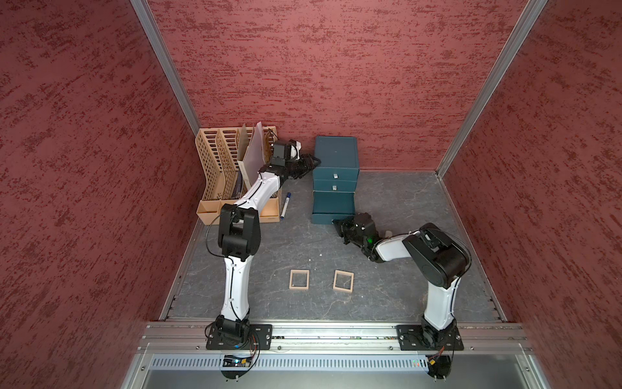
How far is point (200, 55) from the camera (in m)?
0.836
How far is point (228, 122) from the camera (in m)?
1.045
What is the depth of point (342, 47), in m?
0.806
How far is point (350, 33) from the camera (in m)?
0.776
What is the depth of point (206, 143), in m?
1.059
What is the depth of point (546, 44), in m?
0.697
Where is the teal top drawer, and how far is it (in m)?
(349, 174), 0.962 m
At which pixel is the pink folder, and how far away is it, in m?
(255, 156), 0.945 m
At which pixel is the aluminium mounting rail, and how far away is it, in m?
(290, 339), 0.768 m
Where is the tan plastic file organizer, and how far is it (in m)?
(218, 147), 0.991 m
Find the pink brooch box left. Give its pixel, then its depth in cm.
(298, 279), 88.0 cm
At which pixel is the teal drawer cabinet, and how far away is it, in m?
(338, 171), 0.963 m
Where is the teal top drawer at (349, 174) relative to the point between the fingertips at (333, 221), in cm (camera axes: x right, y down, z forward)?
6.4, -19.6, -1.9
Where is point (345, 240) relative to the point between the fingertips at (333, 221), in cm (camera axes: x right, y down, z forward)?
4.0, 6.2, -7.5
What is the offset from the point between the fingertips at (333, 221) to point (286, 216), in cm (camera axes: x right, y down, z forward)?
-20.7, -1.5, 6.7
